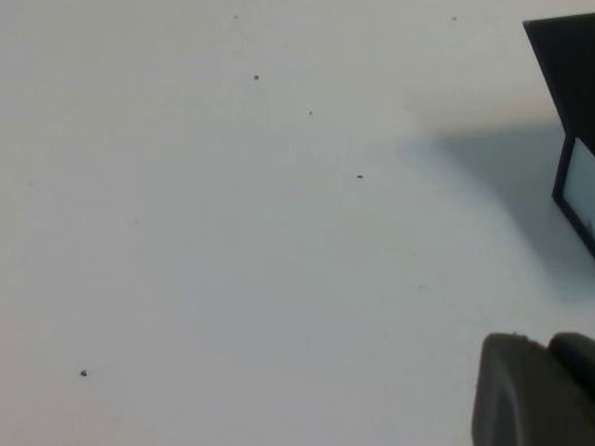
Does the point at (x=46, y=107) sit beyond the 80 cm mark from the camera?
no
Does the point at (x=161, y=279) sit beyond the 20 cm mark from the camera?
yes
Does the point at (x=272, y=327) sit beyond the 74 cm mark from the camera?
no
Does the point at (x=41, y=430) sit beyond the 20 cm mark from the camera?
yes
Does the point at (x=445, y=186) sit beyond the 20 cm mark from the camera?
yes
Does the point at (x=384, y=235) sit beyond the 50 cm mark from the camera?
no
